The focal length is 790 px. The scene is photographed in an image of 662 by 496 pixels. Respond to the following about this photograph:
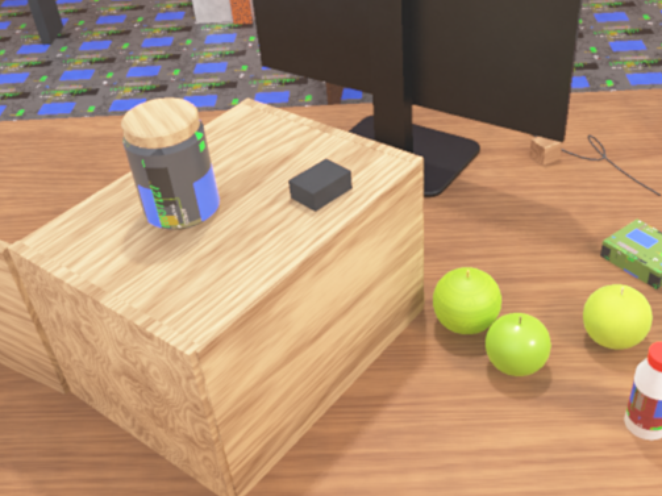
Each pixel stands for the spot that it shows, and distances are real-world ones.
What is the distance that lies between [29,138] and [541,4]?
0.91 m

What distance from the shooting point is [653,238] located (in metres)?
1.02

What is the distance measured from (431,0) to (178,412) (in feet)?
2.14

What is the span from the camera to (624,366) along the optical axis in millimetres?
896

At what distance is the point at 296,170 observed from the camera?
866 millimetres

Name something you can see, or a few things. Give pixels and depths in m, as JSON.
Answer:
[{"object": "box", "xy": [646, 253], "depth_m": 1.002}, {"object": "bottle", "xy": [654, 392], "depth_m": 0.773}]

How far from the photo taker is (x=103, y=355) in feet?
2.61

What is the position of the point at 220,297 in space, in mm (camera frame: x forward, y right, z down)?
(714, -99, 45)

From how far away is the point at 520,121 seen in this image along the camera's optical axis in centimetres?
110.2

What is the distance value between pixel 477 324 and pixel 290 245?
0.27 m

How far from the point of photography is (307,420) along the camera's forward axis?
2.808 feet

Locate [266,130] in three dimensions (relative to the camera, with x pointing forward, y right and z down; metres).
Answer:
(0.936, -0.076, -0.138)

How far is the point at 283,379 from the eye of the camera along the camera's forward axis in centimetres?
78.7

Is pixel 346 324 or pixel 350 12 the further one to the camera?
pixel 350 12

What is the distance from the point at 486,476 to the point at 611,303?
247 millimetres

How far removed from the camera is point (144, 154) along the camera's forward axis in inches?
29.11

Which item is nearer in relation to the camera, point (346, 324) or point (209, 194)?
point (209, 194)
